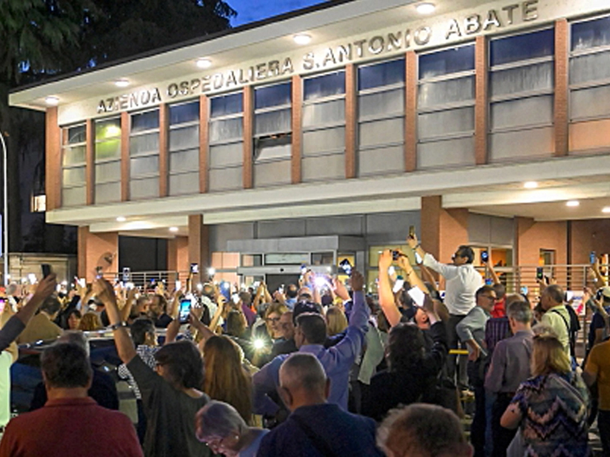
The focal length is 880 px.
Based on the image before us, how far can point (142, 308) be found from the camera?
12.7m

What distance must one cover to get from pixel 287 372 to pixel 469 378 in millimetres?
6738

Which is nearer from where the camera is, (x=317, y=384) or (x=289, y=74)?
(x=317, y=384)

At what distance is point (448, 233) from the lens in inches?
912

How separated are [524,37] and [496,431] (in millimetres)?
14425

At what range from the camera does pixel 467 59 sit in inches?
864

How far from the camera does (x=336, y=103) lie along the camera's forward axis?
80.9 ft

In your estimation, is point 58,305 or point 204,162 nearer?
point 58,305

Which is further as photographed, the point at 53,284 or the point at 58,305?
the point at 58,305

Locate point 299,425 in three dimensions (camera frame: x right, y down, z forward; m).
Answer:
(-0.03, 0.92, 4.15)

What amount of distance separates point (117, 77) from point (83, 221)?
21.8 ft

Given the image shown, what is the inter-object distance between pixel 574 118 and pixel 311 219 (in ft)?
29.4

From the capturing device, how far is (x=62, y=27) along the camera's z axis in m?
36.5

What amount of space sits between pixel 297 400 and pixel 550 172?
16837 mm

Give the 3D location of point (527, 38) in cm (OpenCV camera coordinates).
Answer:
(522, -446, 2090)

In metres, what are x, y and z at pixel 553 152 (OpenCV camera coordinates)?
(5.70, -1.74, 20.50)

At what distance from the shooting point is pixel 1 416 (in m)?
8.45

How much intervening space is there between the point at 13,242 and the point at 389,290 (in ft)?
114

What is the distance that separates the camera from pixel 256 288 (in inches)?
831

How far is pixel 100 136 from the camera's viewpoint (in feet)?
104

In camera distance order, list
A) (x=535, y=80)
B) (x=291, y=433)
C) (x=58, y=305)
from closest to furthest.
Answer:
(x=291, y=433) → (x=58, y=305) → (x=535, y=80)

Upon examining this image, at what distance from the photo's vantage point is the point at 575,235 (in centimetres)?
2942

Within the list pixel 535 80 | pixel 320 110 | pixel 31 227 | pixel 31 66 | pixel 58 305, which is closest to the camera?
pixel 58 305
